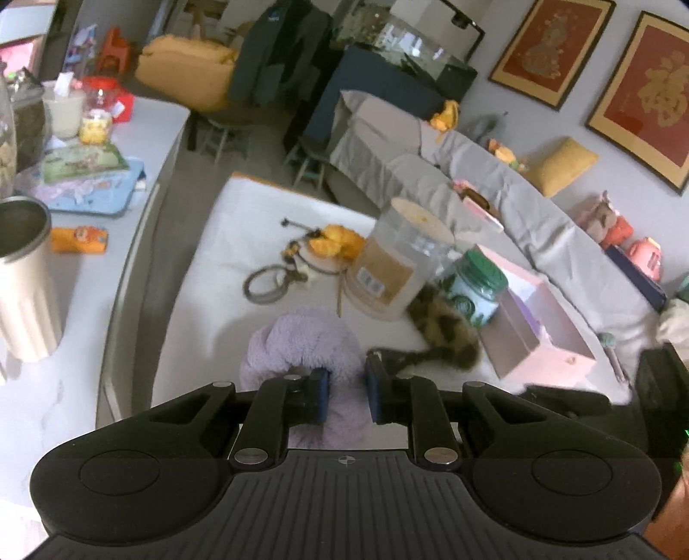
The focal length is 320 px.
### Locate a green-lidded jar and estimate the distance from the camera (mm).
column 476, row 287, 332 millimeters

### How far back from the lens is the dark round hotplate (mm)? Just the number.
not in this picture

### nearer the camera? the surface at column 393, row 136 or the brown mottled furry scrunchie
brown mottled furry scrunchie

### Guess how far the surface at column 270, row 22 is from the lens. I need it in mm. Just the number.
1167

